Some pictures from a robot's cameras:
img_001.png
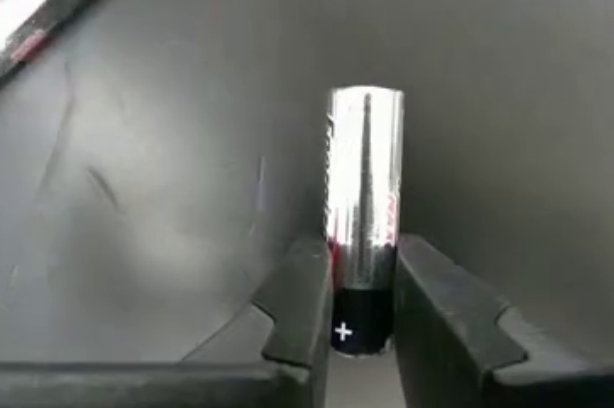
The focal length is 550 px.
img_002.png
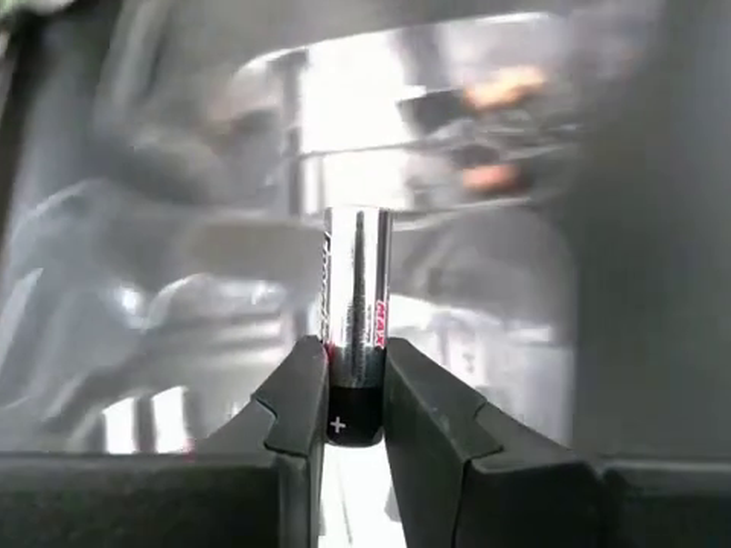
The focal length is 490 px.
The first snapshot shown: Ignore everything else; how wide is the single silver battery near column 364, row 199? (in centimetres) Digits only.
1.4
